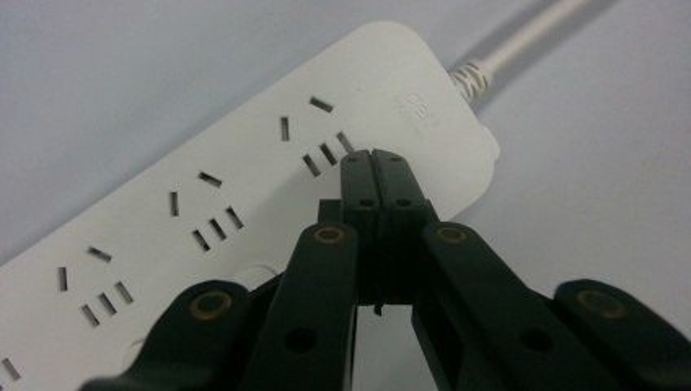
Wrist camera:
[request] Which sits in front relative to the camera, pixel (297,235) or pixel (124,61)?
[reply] pixel (297,235)
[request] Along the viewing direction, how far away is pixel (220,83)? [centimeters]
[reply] ~14.5 centimetres
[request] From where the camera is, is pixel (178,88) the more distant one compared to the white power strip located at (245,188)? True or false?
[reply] true
